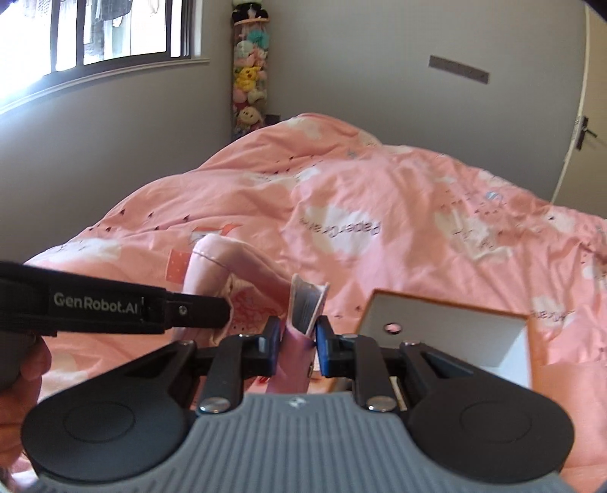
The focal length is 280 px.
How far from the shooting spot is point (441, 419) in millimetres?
47

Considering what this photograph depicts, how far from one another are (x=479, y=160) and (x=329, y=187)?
5.487ft

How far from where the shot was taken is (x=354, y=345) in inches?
3.69

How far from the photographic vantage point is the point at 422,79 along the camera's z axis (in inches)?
60.14

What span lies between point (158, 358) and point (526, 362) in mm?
363

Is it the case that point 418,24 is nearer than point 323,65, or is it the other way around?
point 418,24

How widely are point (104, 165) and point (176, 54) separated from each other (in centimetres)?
93.9

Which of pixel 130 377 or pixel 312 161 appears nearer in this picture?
pixel 130 377

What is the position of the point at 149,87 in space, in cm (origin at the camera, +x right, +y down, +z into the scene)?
(-85.3, -95.1, 124.5)

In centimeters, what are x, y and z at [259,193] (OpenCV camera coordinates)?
(-8.7, -13.4, 61.0)

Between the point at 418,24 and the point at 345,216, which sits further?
the point at 418,24

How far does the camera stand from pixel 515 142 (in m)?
1.446

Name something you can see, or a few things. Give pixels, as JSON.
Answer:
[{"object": "window", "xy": [95, 30]}]

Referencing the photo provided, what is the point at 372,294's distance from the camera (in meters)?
0.339

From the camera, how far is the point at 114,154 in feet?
3.982

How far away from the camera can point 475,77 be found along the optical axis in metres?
1.356

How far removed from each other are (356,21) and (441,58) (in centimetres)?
64.1

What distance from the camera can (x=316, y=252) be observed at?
54.1cm
